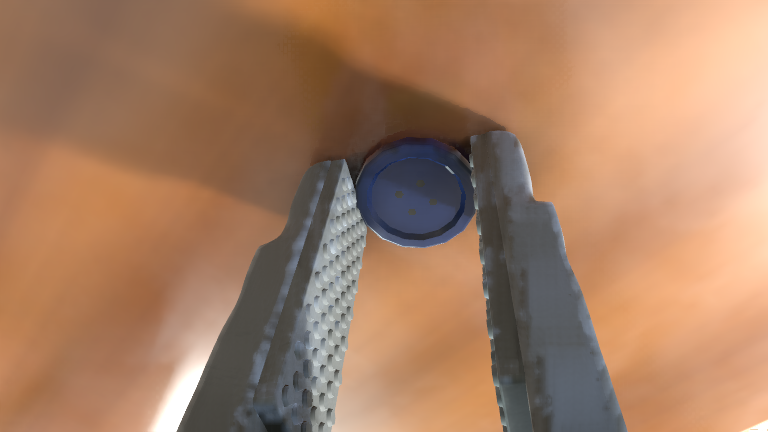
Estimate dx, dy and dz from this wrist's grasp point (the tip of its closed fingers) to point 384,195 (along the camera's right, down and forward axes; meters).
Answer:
(-0.009, 0.010, -0.013)

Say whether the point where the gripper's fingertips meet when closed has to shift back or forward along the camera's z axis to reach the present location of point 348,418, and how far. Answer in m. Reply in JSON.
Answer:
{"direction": "forward", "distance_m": 0.045}

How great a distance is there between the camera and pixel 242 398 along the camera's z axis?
74 mm

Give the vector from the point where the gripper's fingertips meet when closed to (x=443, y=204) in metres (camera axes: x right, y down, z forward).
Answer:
(0.006, 0.012, -0.012)

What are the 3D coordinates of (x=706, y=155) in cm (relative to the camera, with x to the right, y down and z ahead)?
(7.3, -1.4, 12.4)

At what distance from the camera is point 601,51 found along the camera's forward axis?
11.3cm

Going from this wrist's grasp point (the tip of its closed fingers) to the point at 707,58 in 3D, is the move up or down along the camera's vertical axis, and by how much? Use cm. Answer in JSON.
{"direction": "up", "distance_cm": 1.7}

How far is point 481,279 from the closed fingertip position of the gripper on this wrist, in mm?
37

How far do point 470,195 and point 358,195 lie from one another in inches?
1.05

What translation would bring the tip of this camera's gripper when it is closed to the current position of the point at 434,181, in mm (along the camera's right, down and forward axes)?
(3, 7, -16)

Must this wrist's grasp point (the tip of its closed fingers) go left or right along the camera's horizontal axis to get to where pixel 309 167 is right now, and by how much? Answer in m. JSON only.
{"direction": "left", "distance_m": 0.027}

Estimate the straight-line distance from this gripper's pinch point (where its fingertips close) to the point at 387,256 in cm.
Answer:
2.7

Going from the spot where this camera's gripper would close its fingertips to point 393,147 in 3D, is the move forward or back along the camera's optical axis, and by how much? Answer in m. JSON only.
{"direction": "back", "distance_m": 0.021}

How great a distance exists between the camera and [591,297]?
15.0 cm

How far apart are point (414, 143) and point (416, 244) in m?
0.028

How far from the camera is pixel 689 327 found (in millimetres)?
154

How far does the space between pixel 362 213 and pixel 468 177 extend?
1.08 inches

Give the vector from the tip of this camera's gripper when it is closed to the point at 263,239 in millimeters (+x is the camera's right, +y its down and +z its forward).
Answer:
(-42, 21, 3)

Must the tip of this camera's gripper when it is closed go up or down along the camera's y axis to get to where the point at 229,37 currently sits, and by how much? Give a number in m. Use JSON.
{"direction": "up", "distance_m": 0.023}

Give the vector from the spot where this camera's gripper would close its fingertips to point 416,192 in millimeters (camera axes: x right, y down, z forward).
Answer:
(-1, 9, -14)
